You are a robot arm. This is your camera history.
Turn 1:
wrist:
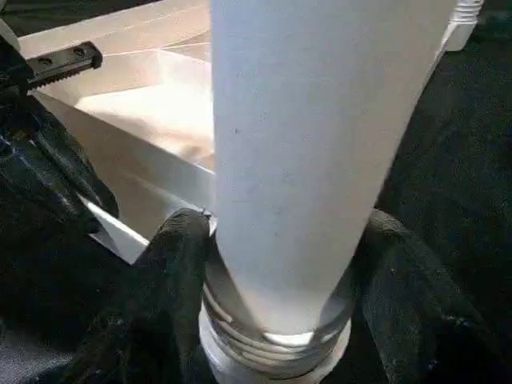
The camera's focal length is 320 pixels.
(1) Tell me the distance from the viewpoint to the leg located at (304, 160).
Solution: ~5 cm
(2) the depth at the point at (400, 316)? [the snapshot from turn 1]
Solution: ~7 cm
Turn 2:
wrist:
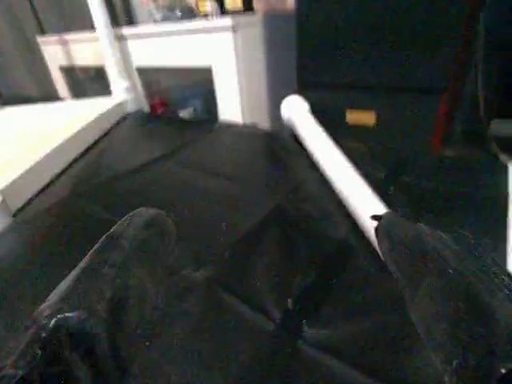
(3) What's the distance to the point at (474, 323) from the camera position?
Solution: ~6 cm
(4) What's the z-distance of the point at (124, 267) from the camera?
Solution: ~7 cm
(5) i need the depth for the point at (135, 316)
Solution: ~7 cm
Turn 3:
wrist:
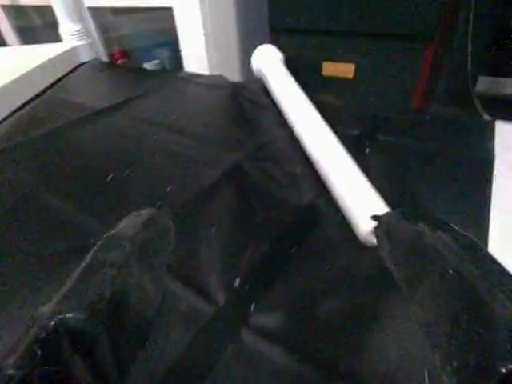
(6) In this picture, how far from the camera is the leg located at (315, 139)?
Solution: ~27 cm
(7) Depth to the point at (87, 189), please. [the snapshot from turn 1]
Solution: ~17 cm
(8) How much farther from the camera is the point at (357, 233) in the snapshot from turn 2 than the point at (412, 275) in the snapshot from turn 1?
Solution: 21 cm
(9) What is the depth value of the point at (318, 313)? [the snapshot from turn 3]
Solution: ~17 cm
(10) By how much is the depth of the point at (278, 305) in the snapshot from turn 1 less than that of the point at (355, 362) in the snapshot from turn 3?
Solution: 8 cm
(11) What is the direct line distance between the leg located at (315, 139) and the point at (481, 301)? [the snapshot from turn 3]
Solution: ~22 cm
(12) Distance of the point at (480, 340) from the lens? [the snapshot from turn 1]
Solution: ~5 cm
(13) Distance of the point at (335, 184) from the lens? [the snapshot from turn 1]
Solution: ~6 cm
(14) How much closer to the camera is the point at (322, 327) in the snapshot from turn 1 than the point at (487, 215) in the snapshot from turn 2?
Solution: 21 cm
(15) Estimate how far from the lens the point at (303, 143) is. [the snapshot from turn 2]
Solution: ~43 cm
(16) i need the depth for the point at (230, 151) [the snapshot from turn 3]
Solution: ~30 cm
